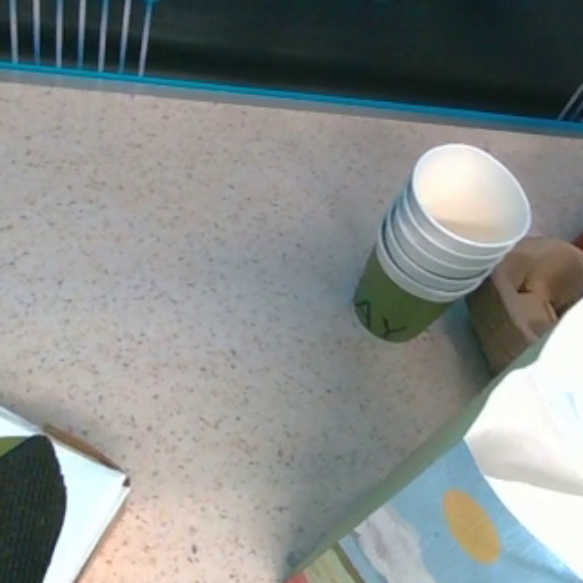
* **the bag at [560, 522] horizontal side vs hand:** Right.
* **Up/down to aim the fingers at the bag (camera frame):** Down.
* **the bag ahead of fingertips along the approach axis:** 0.109 m.
